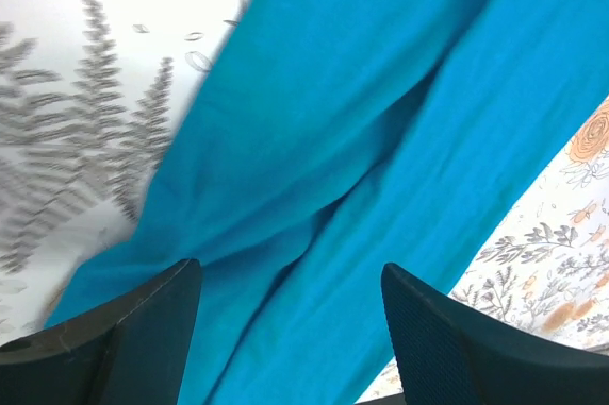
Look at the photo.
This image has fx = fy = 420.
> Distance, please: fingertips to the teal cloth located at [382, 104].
around 3.0 inches
